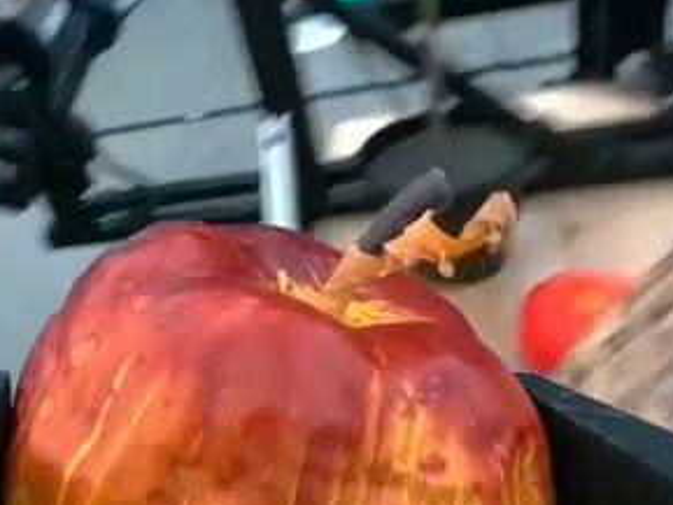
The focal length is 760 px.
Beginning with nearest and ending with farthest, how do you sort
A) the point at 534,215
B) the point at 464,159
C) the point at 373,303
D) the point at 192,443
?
the point at 192,443 → the point at 373,303 → the point at 464,159 → the point at 534,215

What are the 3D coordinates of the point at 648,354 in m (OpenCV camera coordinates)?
(0.087, 0.029, 0.233)

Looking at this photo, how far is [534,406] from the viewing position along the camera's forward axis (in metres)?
0.100

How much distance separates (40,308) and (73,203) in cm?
152.0

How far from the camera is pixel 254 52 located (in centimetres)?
60.0

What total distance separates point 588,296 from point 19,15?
0.503 metres

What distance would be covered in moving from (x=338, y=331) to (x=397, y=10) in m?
0.543

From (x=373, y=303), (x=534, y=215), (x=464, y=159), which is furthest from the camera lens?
(x=534, y=215)

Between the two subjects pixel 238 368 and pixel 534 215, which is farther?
pixel 534 215

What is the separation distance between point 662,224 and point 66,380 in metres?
0.576

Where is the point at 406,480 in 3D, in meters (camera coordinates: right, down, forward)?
(0.007, 0.023, 0.078)

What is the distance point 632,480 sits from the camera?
3.36 inches

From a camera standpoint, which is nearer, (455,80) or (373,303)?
(373,303)

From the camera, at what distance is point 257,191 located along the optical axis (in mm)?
707

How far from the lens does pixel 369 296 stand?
0.101 m

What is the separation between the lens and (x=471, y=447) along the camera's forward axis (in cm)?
8.3

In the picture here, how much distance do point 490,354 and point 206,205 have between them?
648mm

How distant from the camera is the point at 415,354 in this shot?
0.088 m

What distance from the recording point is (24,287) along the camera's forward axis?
2204mm

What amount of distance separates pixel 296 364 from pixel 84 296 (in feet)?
0.099

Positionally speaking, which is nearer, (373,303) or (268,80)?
(373,303)

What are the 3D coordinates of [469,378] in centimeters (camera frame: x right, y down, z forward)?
(1.5, 1.4, 9.0)

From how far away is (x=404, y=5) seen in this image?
592 millimetres
